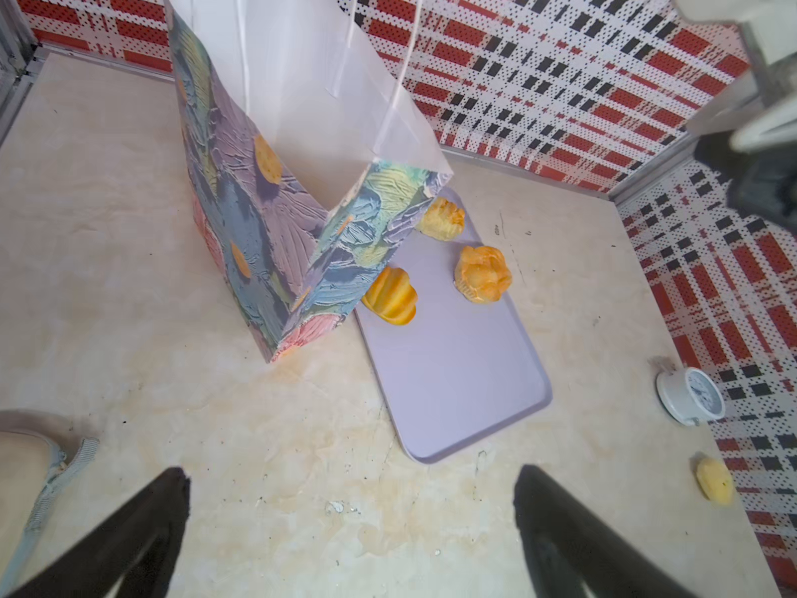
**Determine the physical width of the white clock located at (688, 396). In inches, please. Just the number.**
3.9

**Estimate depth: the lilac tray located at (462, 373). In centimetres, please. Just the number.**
47.6

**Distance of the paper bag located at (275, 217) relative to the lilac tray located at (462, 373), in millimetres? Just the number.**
360

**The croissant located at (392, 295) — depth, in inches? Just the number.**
17.4

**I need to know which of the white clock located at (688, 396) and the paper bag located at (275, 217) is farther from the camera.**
white clock

